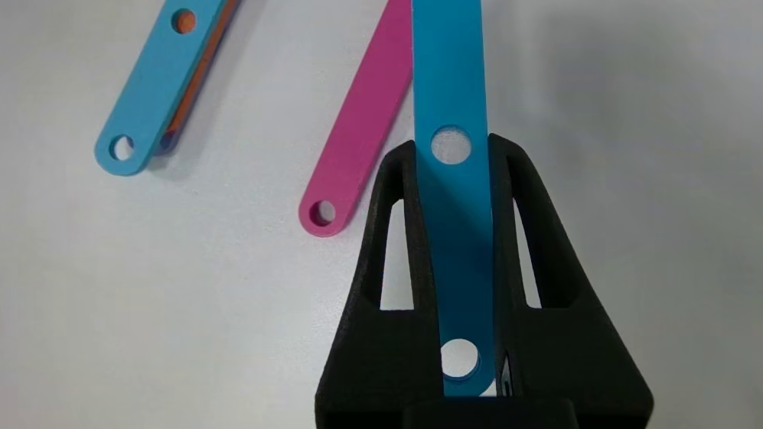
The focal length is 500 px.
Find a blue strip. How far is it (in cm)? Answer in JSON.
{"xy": [448, 42], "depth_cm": 12.6}
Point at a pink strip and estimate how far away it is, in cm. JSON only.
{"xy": [383, 76], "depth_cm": 17.4}
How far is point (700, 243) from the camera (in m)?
0.17
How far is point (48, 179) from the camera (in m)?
0.19
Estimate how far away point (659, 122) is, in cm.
17.1
